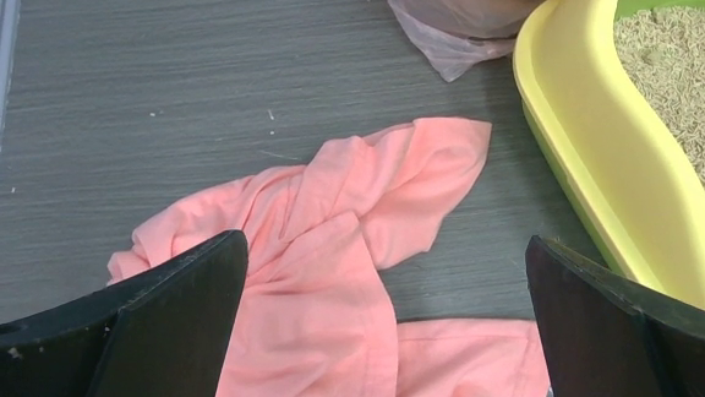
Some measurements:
> how far is the pink cloth at (333, 391) off the gripper centerline, left or right, in inches? Just the number. Positive means right.
-1.5
> what is distance of the clumped litter at (687, 58) to the camera
Give it in inches. Just the number.
17.4
> Operator question: is the clumped litter at (687, 58) on the right of the gripper? (Y/N)
Y
> Give the along-axis distance from the fingertip plane to the pink cloth at (333, 391). Give it in inches. Just the number.
0.8
